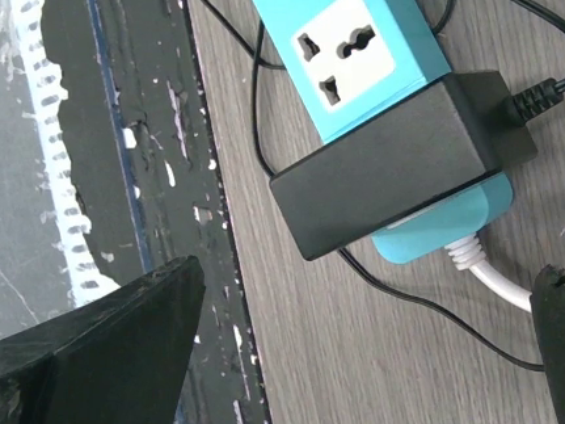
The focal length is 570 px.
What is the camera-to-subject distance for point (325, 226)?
17.2 centimetres

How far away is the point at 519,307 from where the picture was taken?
20.5 centimetres

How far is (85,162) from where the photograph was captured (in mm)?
342

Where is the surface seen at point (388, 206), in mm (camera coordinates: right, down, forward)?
(30, -1, 159)

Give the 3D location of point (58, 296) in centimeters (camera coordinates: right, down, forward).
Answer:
(-13.5, 5.1, 37.3)

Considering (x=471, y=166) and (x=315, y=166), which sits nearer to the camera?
(x=471, y=166)

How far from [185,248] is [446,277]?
143 mm

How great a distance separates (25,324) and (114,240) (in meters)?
0.107

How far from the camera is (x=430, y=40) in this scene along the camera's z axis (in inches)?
8.19

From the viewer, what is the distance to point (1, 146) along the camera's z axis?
38.3 cm

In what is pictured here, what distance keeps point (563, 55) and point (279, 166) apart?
13.3cm

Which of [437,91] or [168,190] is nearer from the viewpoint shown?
[437,91]

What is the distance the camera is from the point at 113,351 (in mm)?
106

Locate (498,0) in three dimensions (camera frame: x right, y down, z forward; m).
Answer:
(0.082, -0.080, 0.203)

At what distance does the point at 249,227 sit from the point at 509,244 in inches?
5.00

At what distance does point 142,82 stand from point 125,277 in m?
0.109

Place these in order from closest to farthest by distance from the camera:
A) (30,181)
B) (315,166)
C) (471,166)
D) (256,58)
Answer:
1. (471,166)
2. (315,166)
3. (256,58)
4. (30,181)

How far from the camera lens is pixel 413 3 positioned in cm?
21.0

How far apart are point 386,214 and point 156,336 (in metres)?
0.070

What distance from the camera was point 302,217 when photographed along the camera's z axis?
0.580 feet

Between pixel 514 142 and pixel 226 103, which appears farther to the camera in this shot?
pixel 226 103

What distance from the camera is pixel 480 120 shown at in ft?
0.466

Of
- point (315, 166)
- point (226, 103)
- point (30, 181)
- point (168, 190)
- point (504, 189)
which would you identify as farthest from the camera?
point (30, 181)
